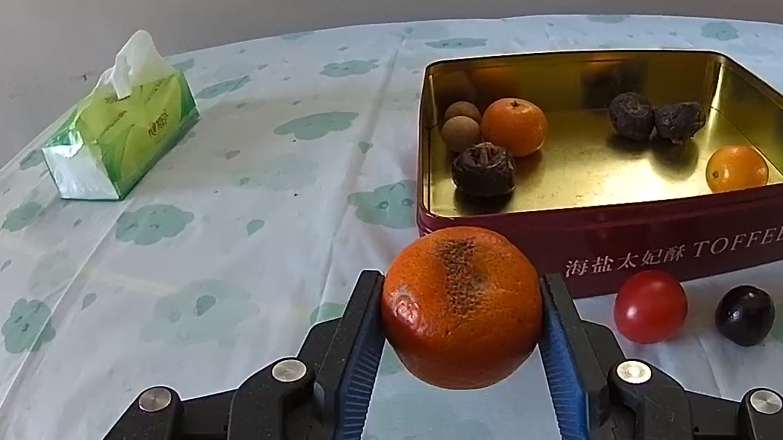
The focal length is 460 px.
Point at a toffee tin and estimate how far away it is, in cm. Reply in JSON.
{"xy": [637, 248], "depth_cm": 18.5}
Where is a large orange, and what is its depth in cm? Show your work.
Location: (461, 305)
Edges: (381, 308), (541, 308)
Apparent size = 541 - 381 = 160 px
True size ≈ 3.8 cm
Distance = focal length · true size / apparent size = 460 · 3.8 / 160 = 10.9 cm
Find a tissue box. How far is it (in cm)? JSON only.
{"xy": [121, 130], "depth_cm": 29.0}
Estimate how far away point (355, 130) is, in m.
0.352
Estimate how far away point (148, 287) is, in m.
0.213
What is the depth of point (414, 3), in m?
0.694
